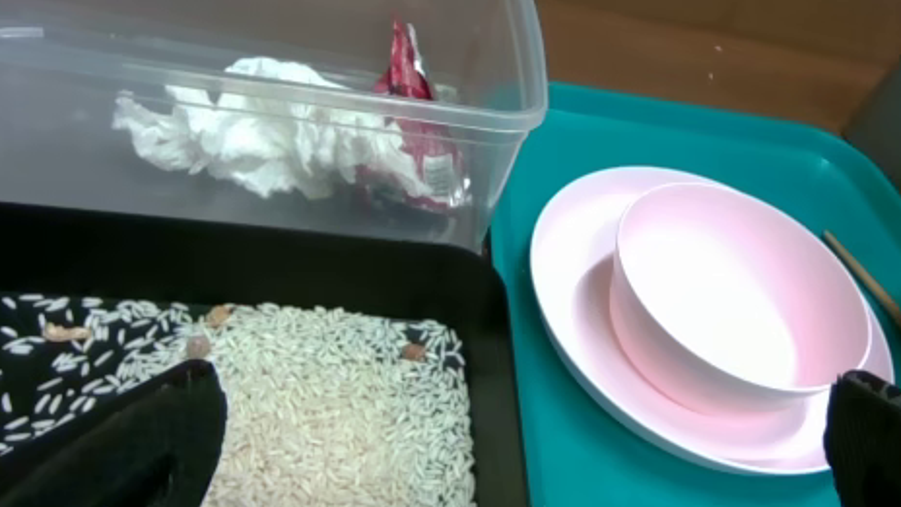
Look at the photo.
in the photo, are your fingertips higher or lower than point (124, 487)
In the photo, the fingertips appear higher than point (124, 487).
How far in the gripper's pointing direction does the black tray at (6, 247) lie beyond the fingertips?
Still 0.127 meters.
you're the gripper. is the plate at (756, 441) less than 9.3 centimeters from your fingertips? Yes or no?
No.
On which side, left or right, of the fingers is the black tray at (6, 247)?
Left, as far as I can tell.
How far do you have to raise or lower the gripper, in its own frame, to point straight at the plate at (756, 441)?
In the end effector's frame, the vertical correction needed to align with the plate at (756, 441) is 0.153 meters down.
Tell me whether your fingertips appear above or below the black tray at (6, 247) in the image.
The fingertips appear below the black tray at (6, 247) in the image.
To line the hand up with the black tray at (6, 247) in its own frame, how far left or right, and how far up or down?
You'd move 0.196 meters to the left and 0.057 meters down.
